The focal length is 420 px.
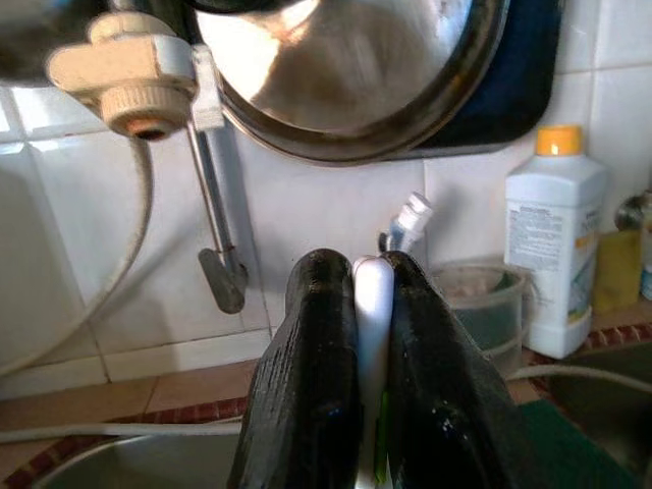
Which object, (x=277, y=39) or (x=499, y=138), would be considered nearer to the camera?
(x=277, y=39)

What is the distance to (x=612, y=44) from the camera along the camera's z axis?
0.419m

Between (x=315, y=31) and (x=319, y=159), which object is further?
(x=319, y=159)

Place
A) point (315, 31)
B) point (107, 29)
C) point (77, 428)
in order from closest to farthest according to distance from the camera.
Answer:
point (107, 29), point (315, 31), point (77, 428)

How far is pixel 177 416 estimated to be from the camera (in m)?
0.394

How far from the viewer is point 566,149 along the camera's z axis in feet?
1.212

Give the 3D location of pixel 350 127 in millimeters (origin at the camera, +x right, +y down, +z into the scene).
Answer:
(17, -95, 338)

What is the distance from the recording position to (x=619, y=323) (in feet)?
1.494

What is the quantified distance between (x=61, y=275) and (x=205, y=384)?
0.182 meters

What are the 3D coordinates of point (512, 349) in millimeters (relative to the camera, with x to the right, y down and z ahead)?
(167, 98, 374)

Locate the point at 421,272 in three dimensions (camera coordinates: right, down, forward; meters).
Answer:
(0.019, 0.006, 0.088)

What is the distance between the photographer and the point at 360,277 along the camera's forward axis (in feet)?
0.252

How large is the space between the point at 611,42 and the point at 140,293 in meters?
0.551

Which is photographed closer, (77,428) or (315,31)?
(315,31)

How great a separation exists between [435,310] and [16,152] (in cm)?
43.6

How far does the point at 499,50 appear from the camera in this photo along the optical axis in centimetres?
35.1

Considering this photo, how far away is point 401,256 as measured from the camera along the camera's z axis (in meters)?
0.094

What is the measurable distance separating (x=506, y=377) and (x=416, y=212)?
0.176m

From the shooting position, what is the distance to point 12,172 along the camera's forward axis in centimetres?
37.5

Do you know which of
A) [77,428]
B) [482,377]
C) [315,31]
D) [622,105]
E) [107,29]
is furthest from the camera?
[622,105]

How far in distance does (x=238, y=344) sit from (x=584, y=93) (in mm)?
461

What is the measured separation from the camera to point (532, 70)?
1.200 feet

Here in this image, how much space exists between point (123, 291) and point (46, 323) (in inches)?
3.36
